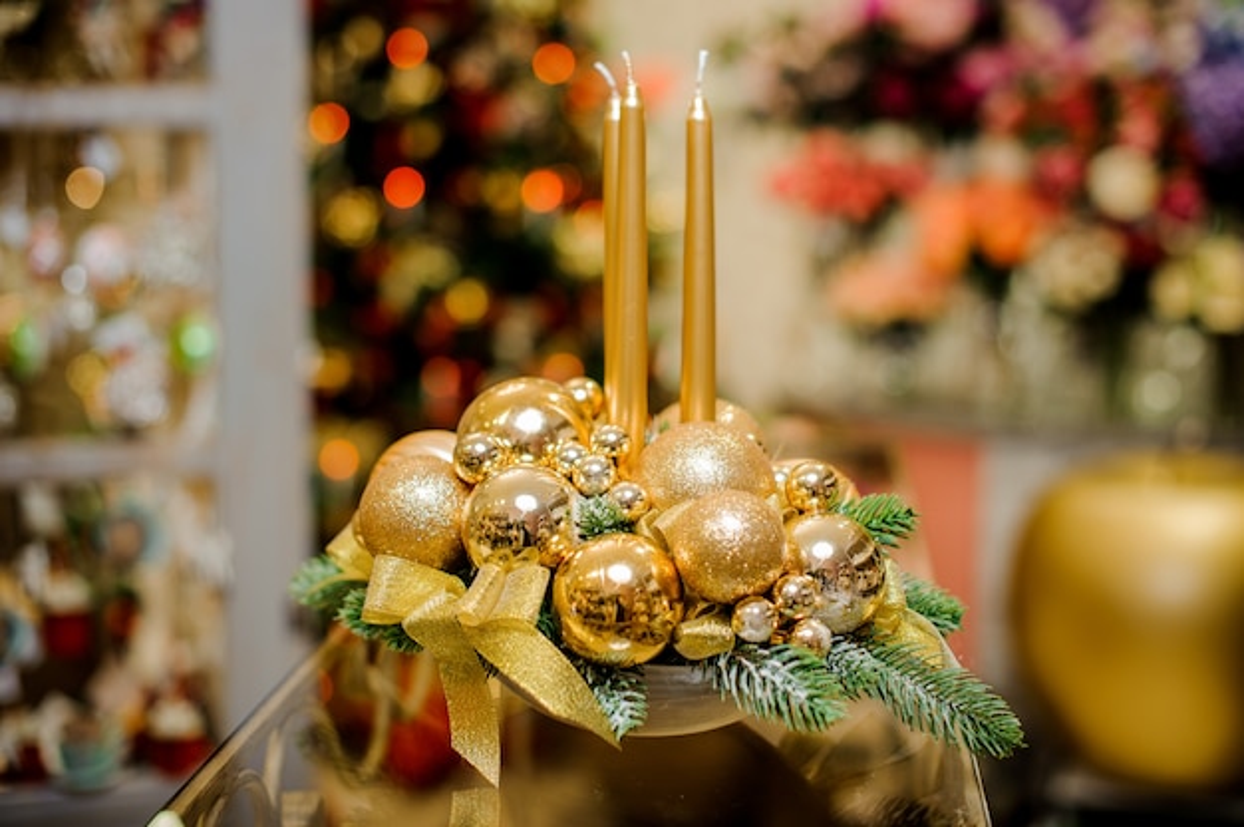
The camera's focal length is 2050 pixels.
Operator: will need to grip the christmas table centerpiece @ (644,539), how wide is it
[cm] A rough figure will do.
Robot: 38 centimetres
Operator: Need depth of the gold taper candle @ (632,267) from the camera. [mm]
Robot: 1128 millimetres
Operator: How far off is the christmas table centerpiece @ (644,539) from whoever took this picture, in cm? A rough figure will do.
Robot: 106 centimetres
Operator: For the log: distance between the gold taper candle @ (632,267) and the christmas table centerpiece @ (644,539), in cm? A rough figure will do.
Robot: 16 centimetres
